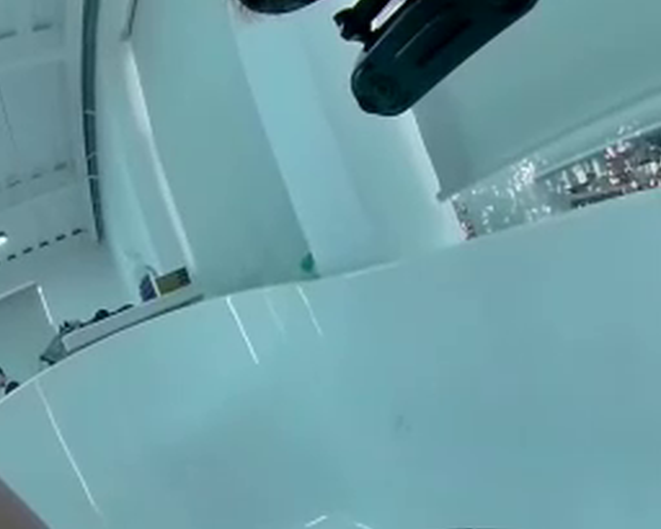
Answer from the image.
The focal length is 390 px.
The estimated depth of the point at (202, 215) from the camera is 169.8 cm.
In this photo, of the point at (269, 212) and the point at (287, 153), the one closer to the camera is the point at (287, 153).
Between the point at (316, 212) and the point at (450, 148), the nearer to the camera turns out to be the point at (450, 148).
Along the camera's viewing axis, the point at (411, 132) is 66.8 cm out.
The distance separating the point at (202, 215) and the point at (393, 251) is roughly 126.8 cm.
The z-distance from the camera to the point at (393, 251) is 60.6 cm.
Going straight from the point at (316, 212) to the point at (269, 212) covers 52.6 cm.
